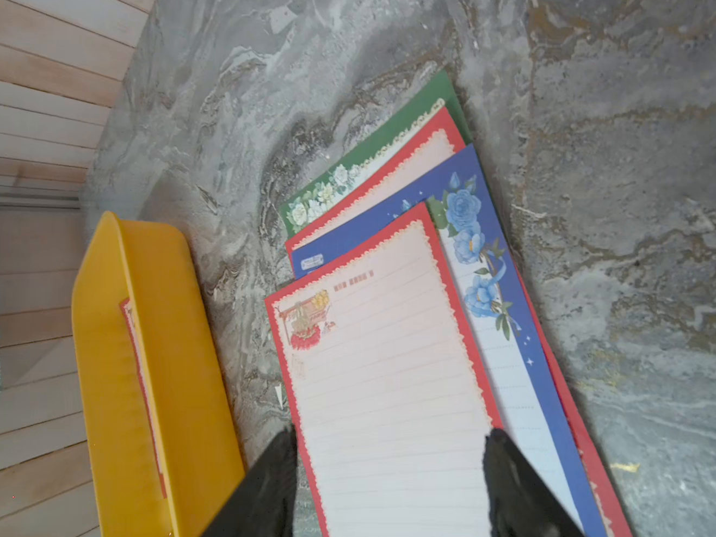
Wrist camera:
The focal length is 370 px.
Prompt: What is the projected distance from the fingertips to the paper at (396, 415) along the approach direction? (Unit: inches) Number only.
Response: 3.9

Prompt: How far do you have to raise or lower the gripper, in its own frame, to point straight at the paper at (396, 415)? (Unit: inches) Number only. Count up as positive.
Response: -4.2

